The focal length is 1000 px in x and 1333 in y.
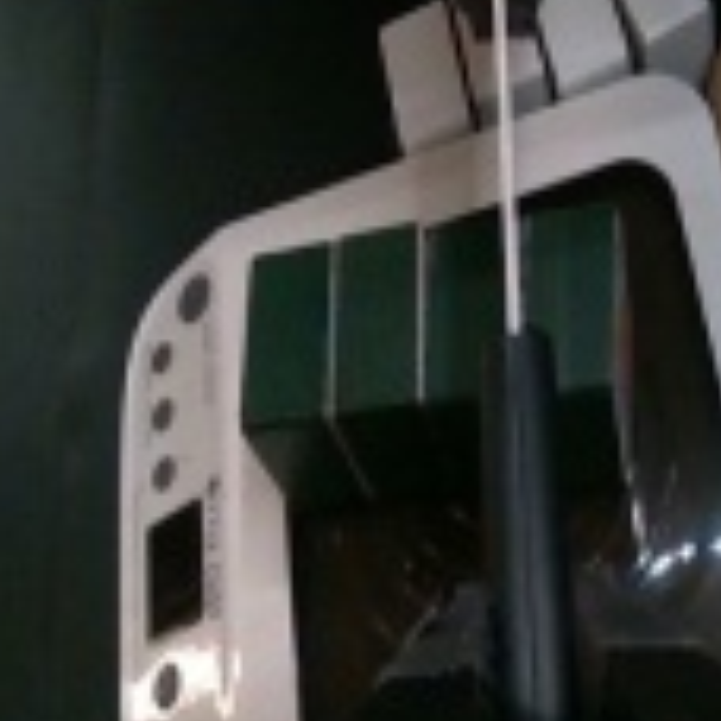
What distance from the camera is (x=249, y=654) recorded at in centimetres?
27.8

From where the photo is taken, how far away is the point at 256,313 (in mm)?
279

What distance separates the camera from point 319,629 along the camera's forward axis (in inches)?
11.03

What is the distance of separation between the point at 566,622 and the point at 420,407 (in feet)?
0.420

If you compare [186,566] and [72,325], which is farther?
[72,325]

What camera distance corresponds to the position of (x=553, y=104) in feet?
1.131

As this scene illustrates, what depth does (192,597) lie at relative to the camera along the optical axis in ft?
0.974

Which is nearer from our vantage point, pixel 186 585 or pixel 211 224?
pixel 186 585

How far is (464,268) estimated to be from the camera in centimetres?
26.2

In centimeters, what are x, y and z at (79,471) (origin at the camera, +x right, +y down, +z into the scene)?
(-9.9, 3.0, 36.7)

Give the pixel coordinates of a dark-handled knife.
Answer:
(502, 401)

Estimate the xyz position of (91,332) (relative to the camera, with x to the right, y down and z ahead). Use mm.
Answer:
(-101, -7, 394)

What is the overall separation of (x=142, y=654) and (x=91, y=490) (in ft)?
0.246

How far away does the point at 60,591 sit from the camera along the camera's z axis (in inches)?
13.66

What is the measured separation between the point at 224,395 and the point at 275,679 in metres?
0.079

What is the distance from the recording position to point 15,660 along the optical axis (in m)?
0.342

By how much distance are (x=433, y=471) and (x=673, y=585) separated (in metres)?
0.069

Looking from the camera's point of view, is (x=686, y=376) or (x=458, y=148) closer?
(x=686, y=376)
